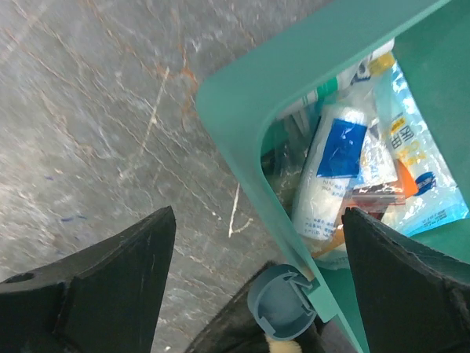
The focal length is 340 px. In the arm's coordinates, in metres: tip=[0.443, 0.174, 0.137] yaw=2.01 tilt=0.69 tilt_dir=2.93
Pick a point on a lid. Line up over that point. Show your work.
Lid: at (283, 311)
Going straight down, the gripper lands at: (188, 148)
Offset right in the image ~ 0.020 m
Offset up in the image ~ -0.069 m
Image right, in the arm's axes = (cos(yaw), sin(yaw)) = (cos(2.01), sin(2.01)) = (-0.425, 0.905)
Image up, in the arm's axes = (-sin(yaw), cos(yaw)) = (-0.905, -0.425)
Move = offset right * image right + offset up * image up = 0.020 * (-0.425, 0.905) + (-0.069) * (-0.905, -0.425) = (0.054, 0.047) m
Goal = tip + move = (0.443, 0.174) + (0.054, 0.047) = (0.497, 0.221) m
Distance to move = sqrt(0.054**2 + 0.047**2) = 0.072 m
Lined up to begin with (within 0.02 m)? 0.072 >= 0.02, so no
